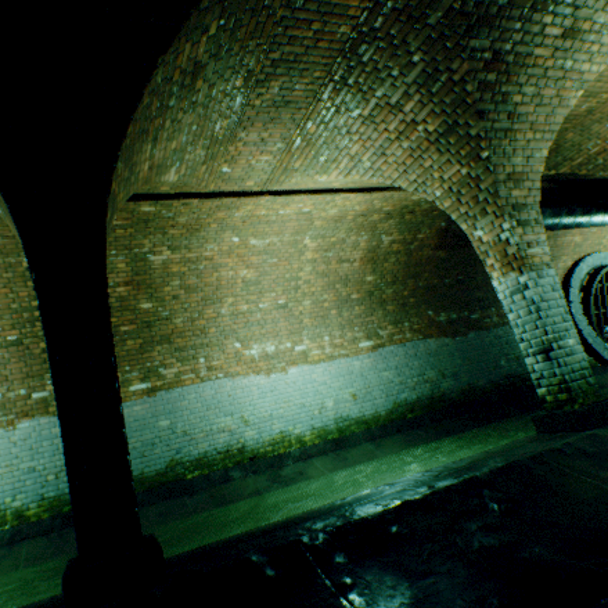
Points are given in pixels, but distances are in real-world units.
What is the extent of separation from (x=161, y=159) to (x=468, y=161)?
358cm

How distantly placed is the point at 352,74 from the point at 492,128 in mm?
1681

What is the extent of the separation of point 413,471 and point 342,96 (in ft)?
19.0

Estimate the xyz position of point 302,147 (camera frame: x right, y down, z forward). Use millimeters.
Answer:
(-44, -2128, 6191)

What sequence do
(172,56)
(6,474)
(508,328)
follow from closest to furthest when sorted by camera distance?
(172,56) < (6,474) < (508,328)

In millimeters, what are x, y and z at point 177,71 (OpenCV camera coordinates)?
(-1101, -2002, 3839)

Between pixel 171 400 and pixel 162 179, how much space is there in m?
4.33

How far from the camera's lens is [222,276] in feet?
27.9

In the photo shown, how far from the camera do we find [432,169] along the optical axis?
19.3 feet

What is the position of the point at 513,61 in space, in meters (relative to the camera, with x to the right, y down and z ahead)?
(2.19, -2.56, 5.06)

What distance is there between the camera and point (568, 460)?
13.8 feet

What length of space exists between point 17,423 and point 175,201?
4.52m

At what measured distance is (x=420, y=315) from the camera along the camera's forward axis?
11010 mm

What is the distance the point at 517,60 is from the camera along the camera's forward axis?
200 inches

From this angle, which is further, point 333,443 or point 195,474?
point 333,443

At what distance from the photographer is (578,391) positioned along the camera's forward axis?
16.7 ft

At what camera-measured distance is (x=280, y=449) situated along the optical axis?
28.2 feet

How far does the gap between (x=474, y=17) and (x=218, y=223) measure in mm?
4487

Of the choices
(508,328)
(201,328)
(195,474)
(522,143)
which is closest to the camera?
(522,143)

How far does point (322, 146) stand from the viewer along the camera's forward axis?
616cm

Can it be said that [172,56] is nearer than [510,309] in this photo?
Yes

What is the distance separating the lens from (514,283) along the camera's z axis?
217 inches

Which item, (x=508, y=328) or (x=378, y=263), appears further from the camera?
(x=508, y=328)
